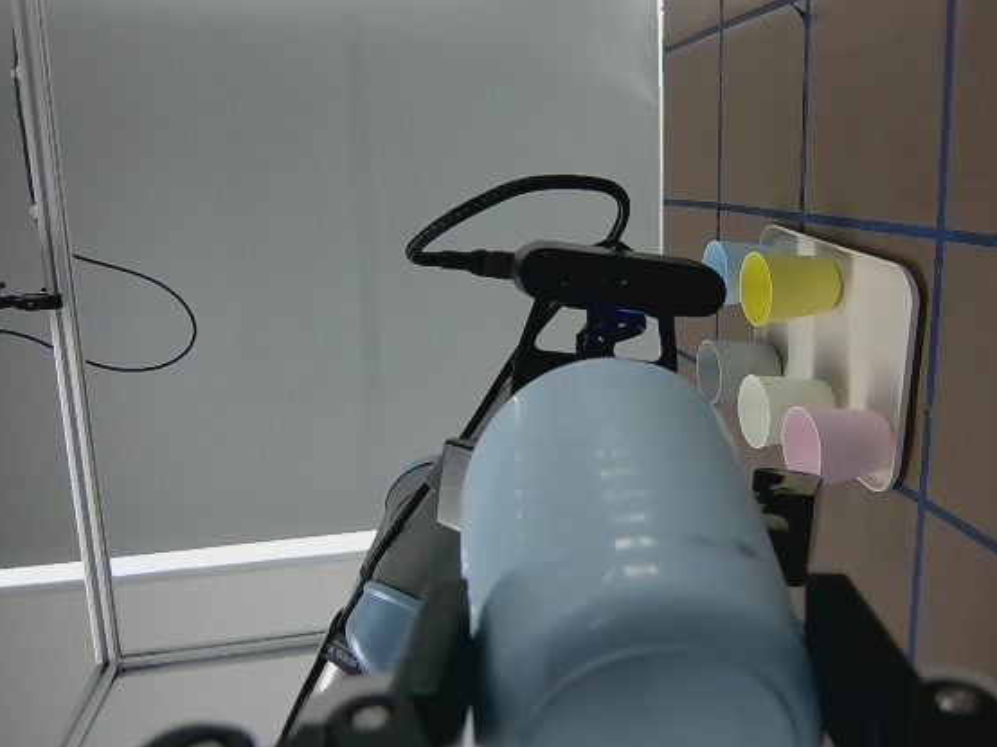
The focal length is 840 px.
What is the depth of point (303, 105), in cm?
149.1
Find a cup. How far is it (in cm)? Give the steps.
Location: (781, 285)
Endpoints: (740, 288), (841, 288)
Apparent size = 841 - 740 = 101 px
Actual size: about 10.3 cm
Distance = focal length * actual size / apparent size = 840 * 10.3 / 101 = 85.7 cm
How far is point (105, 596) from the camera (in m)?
1.317
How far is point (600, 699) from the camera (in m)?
0.129
